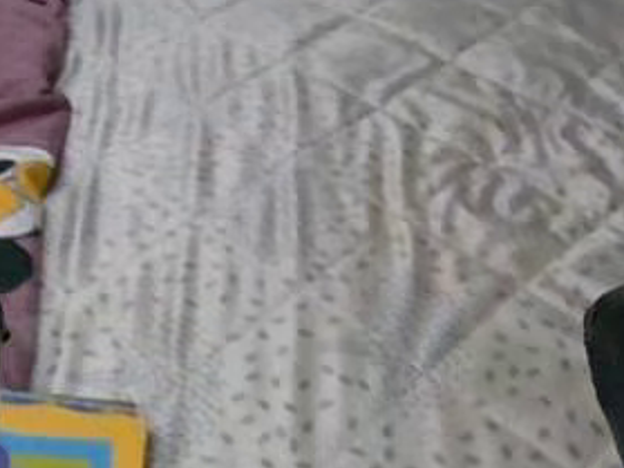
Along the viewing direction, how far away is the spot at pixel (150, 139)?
~66.8cm
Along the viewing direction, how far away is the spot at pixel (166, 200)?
~62.1cm
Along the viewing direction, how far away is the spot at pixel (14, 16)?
~73.9cm
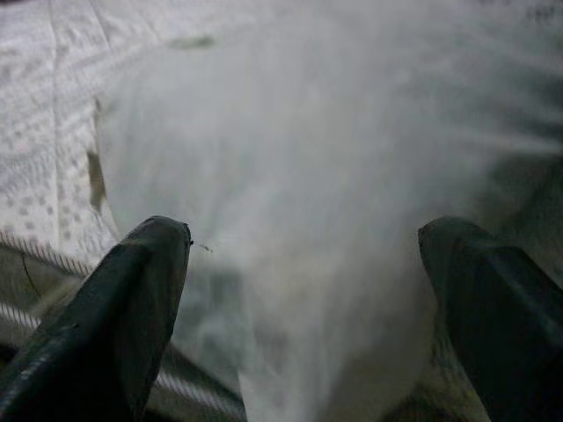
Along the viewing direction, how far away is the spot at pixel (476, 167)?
~18.5cm
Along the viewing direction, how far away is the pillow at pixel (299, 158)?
~18.2cm
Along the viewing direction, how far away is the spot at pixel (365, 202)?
~16.1cm
